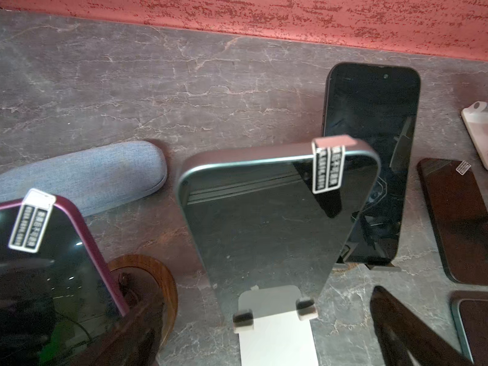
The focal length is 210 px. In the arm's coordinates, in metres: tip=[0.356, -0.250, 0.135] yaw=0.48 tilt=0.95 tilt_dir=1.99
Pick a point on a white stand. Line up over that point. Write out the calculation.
White stand: pixel (277, 342)
Where the gripper would land: (260, 300)
Error right in the picture: about 0.020 m
Error up in the picture: about -0.032 m
Picture right, in the arm's axes = (cos(yaw), sin(yaw)) = (cos(0.48), sin(0.48)) = (0.887, 0.462)
Picture up, in the arm's axes = (-sin(yaw), cos(yaw)) = (-0.462, 0.887)
Move = error right * picture right + error up * picture up = 0.020 * (0.887, 0.462) + (-0.032) * (-0.462, 0.887) = (0.033, -0.019) m
Target = tip + move = (0.356, -0.250) + (0.033, -0.019) = (0.389, -0.269) m
Length of the move = sqrt(0.033^2 + (-0.019)^2) = 0.038 m
Lined up to begin with (within 0.02 m)? 0.038 >= 0.02, so no
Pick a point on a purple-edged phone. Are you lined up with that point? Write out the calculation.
Purple-edged phone: pixel (51, 301)
Where the gripper would land: (260, 300)
Error right in the picture: about -0.112 m
Error up in the picture: about 0.000 m
Picture right, in the arm's axes = (cos(yaw), sin(yaw)) = (cos(0.48), sin(0.48)) = (0.887, 0.462)
Picture up, in the arm's axes = (-sin(yaw), cos(yaw)) = (-0.462, 0.887)
Move = error right * picture right + error up * picture up = -0.112 * (0.887, 0.462) + 0.000 * (-0.462, 0.887) = (-0.099, -0.052) m
Target = tip + move = (0.356, -0.250) + (-0.099, -0.052) = (0.257, -0.302) m
Length of the move = sqrt((-0.099)^2 + (-0.052)^2) = 0.112 m
Lined up (within 0.02 m)? 0.112 >= 0.02, so no
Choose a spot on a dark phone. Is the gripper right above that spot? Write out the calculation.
Dark phone: pixel (470, 252)
Where the gripper would land: (260, 300)
Error right in the picture: about 0.245 m
Error up in the picture: about 0.043 m
Picture right, in the arm's axes = (cos(yaw), sin(yaw)) = (cos(0.48), sin(0.48)) = (0.887, 0.462)
Picture up, in the arm's axes = (-sin(yaw), cos(yaw)) = (-0.462, 0.887)
Move = error right * picture right + error up * picture up = 0.245 * (0.887, 0.462) + 0.043 * (-0.462, 0.887) = (0.197, 0.151) m
Target = tip + move = (0.356, -0.250) + (0.197, 0.151) = (0.553, -0.099) m
Length of the move = sqrt(0.197^2 + 0.151^2) = 0.248 m
Lined up (within 0.02 m)? 0.248 >= 0.02, so no
